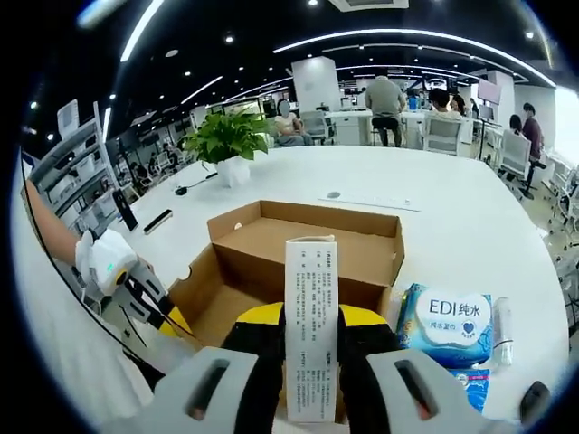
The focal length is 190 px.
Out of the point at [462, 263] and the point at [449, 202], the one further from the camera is the point at [449, 202].
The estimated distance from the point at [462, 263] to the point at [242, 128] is 0.768 m.
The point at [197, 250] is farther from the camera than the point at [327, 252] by 0.354 m.
